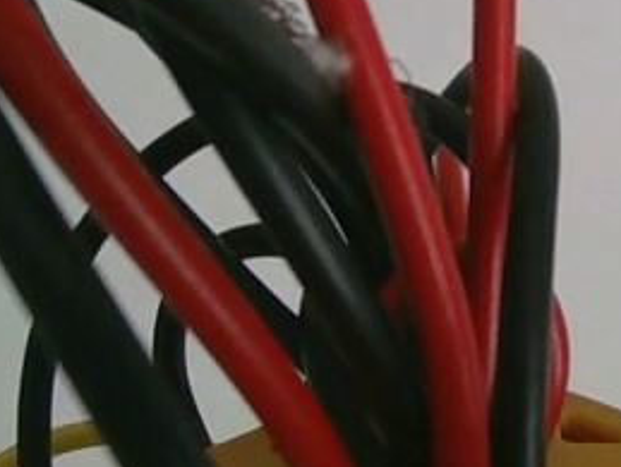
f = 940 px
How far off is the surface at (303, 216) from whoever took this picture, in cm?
6.8 cm
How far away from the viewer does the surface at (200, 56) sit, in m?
0.062 m
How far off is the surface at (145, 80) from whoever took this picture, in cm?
54.6 cm
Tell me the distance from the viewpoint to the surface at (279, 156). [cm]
6.8 cm
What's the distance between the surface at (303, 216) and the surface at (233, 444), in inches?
1.0 in
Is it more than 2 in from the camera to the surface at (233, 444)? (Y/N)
Y
